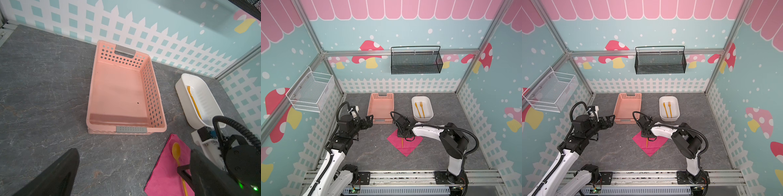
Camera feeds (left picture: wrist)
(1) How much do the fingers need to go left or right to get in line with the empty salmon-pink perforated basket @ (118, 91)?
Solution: 4.9 centimeters to the left.
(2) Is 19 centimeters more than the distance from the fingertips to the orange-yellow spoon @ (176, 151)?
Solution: No.
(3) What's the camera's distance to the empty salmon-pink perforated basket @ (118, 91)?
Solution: 41.3 centimeters.
